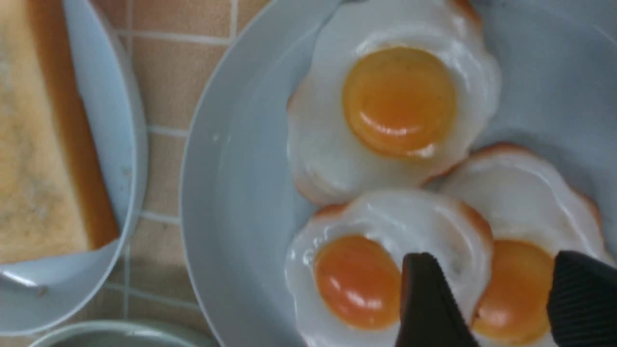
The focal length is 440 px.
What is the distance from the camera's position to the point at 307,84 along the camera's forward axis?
0.532ft

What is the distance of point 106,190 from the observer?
0.656ft

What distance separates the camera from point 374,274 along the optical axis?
162mm

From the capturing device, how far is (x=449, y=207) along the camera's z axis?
153 millimetres

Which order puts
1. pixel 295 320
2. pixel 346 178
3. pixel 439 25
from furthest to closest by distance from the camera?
pixel 295 320 > pixel 346 178 > pixel 439 25

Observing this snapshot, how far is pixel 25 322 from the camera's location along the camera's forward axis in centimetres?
21.5

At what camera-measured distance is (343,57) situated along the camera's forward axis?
0.511 ft

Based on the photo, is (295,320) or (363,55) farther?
(295,320)

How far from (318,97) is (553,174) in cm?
8.5

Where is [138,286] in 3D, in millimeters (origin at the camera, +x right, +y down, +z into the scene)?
(-85, 50, 209)

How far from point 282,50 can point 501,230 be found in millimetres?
100

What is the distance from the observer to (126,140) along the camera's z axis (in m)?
0.19

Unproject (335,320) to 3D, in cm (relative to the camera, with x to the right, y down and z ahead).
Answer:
(0.7, 5.7, 17.9)

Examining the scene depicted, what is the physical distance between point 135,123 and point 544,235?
159 millimetres

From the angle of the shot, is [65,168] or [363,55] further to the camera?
[65,168]

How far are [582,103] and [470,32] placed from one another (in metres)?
0.04

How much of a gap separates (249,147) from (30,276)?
143 millimetres

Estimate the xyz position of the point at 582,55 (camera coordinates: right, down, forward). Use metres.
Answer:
(0.084, -0.040, 0.140)

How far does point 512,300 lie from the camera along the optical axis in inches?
5.99

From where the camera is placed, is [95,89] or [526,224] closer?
[526,224]

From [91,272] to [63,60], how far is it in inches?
3.80

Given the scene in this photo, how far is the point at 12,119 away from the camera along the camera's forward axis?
0.19 m

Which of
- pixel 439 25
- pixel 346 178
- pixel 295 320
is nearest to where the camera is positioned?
pixel 439 25
